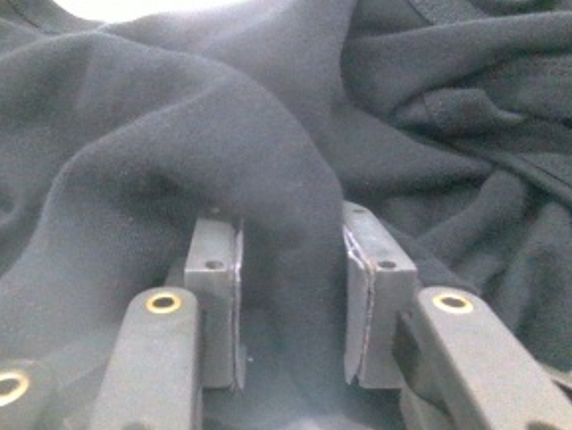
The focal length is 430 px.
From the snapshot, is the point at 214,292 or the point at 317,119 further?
the point at 317,119

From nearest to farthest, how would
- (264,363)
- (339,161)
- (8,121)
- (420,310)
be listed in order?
1. (420,310)
2. (264,363)
3. (8,121)
4. (339,161)

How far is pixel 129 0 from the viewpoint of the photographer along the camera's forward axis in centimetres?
26.7

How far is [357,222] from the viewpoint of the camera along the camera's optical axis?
9.5 cm

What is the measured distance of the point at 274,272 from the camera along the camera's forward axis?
9.1 centimetres

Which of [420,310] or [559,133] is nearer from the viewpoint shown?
[420,310]

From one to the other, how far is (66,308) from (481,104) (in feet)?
0.434

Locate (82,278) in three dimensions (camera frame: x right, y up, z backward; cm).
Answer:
(-4.2, -1.3, -8.5)

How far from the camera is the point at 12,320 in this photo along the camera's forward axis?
3.17 inches

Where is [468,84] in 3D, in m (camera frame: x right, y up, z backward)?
(0.058, 0.042, -0.145)

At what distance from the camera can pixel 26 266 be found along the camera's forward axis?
8.4cm

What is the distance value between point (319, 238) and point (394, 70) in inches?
3.37

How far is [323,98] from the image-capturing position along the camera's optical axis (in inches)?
4.97

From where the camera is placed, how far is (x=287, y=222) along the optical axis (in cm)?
9.0

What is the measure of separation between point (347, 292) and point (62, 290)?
58 mm

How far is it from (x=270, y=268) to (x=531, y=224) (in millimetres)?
94

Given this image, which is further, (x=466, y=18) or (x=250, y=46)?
(x=466, y=18)

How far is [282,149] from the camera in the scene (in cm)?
9.4

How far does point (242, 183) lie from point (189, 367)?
4.4cm

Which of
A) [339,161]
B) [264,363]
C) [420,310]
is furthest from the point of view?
[339,161]

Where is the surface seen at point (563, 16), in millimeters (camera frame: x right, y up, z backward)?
(81, 59, -135)

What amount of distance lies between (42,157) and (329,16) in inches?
3.64

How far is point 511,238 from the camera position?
0.137m
